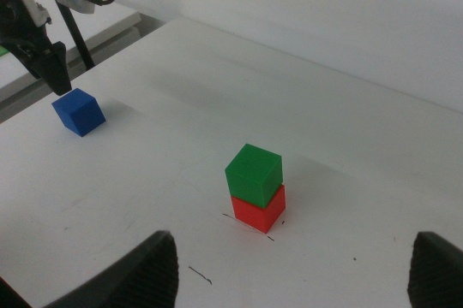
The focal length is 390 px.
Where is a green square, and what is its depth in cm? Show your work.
Location: (254, 169)
Edge pixels: (229, 164), (280, 185)
Size in the image = √((280 − 229)² + (185 − 164)²) = 55 px
Physical size ≈ 6.9 cm
Distance = focal length × physical size ÷ size in the image = 390 × 6.9 ÷ 55 = 48.9 cm
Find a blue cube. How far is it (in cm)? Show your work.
Location: (77, 106)
Edge pixels: (62, 122), (96, 101)
Size in the image = √((96 − 62)² + (122 − 101)²) = 40 px
Physical size ≈ 6.6 cm
Distance = focal length × physical size ÷ size in the image = 390 × 6.6 ÷ 40 = 64.3 cm
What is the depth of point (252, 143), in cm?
62.2
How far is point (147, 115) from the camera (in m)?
0.673
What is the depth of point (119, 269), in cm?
9.0
